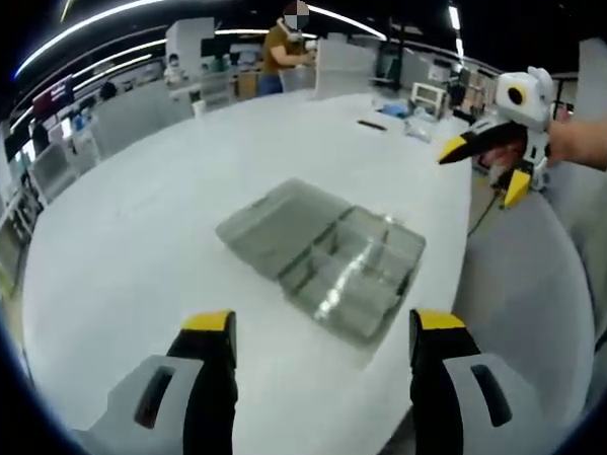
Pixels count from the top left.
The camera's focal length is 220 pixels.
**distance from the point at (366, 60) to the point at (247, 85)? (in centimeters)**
311.2 centimeters.

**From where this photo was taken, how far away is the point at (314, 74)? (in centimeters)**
133.5 centimeters.

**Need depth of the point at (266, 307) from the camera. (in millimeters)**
240 millimeters.

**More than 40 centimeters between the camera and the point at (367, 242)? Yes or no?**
No.

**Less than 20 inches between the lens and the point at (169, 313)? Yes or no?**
Yes.

